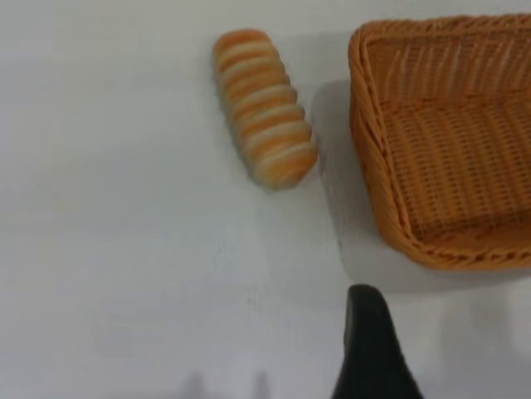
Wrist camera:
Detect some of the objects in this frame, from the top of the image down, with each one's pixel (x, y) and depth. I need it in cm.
- brown wicker basket: [440, 109]; 49.0 cm
- bread loaf: [272, 132]; 41.6 cm

